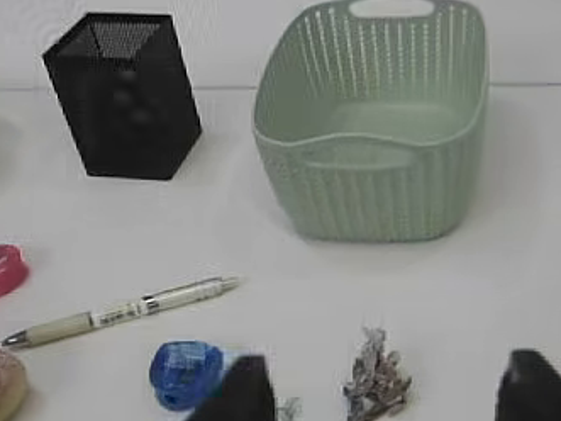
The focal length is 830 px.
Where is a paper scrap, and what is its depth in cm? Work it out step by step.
Pixel: (377, 381)
Edge pixels: (377, 330), (377, 418)
Size in the image = 418 - 330 = 88 px
Actual size: about 4.8 cm
Depth = focal length * actual size / size in the image = 830 * 4.8 / 88 = 45.3 cm
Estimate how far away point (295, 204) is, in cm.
55.4
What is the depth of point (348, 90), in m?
0.70
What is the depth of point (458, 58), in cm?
66.8
